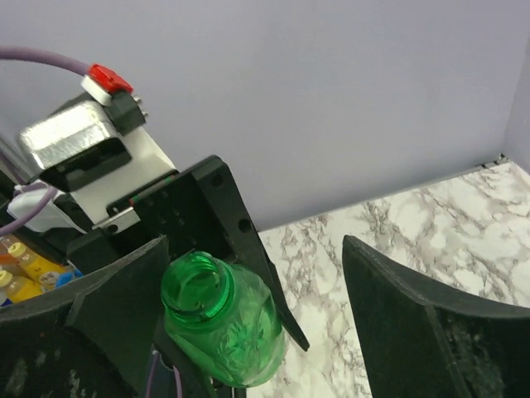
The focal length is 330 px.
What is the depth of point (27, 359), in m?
0.063
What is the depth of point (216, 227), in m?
0.220
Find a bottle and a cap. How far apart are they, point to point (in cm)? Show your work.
Bottle: pixel (221, 319), depth ≈ 12.8 cm
Cap: pixel (6, 277), depth ≈ 68.9 cm
Offset across the image ≈ 55.5 cm
Depth offset = 68.9 - 12.8 = 56.1 cm
Straight-line distance = √(offset across the image² + depth offset²) = √(55.5² + 56.1²) = 78.9 cm
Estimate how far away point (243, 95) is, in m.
0.630
